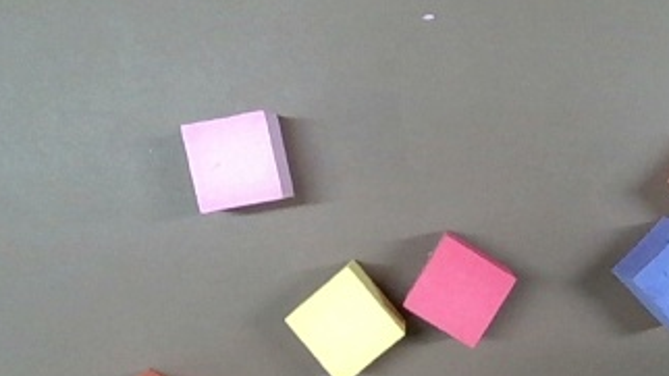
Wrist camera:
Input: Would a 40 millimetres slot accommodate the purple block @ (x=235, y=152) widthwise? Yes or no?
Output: No.
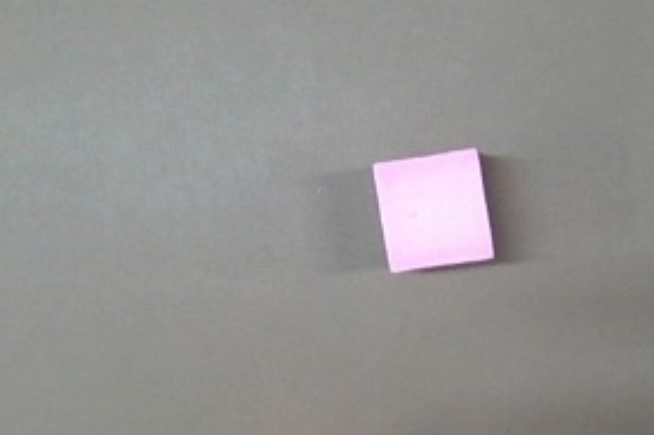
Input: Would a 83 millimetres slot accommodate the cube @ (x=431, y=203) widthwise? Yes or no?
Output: Yes.
